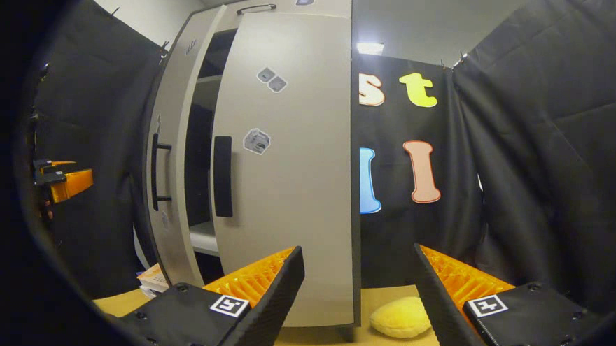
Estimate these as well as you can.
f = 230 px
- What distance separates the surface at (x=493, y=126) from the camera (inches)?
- Around 26.9 in.
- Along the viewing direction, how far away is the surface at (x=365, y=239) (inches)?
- About 31.8 in from the camera.
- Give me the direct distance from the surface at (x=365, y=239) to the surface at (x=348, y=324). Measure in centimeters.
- It comes to 44.9 cm.
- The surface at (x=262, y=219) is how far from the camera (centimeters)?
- It's roughly 37.2 cm from the lens.
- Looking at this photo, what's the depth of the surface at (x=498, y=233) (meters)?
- I'd say 0.654 m.
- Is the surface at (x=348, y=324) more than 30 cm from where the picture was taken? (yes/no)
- Yes
